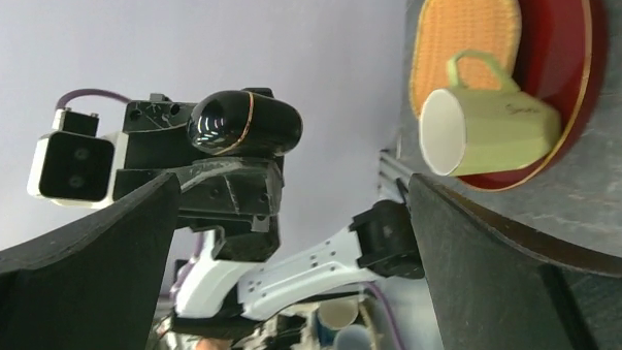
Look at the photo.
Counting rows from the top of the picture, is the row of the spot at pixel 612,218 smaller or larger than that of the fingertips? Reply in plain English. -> The row number is larger for the spot at pixel 612,218.
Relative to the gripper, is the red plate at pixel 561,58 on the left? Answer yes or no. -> No
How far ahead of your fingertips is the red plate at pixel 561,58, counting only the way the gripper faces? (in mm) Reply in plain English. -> I'd say 211 mm.
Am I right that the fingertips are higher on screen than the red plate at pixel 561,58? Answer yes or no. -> No.
